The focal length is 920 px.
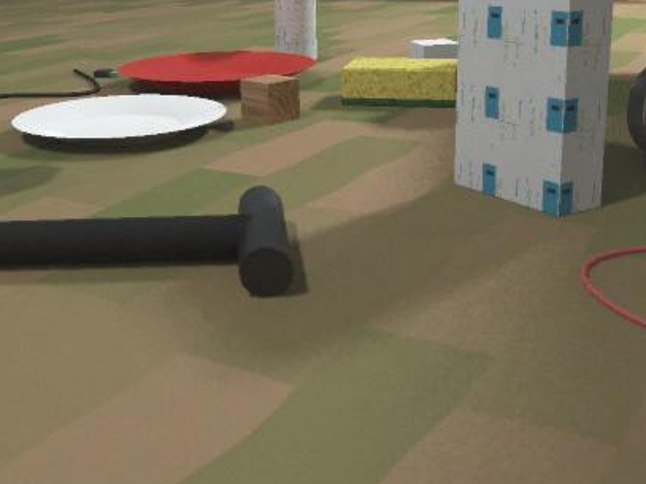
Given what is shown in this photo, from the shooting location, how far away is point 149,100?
89.9 cm

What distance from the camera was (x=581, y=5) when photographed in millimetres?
546

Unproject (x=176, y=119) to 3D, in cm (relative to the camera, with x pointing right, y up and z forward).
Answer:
(-13.6, 11.4, 85.3)

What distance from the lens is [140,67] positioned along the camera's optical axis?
107.9cm

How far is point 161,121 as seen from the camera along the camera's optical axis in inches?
33.35

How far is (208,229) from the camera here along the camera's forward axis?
49.6cm

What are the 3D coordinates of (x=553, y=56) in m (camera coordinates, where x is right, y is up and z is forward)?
(0.135, 0.110, 0.558)

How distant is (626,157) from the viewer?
718 mm

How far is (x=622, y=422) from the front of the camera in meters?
0.358

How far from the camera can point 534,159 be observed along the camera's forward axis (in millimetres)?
589

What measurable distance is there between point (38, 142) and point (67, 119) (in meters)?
0.064

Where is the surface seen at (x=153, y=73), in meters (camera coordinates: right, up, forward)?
(-0.202, 0.201, 1.078)

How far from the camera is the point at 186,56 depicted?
1.139 metres
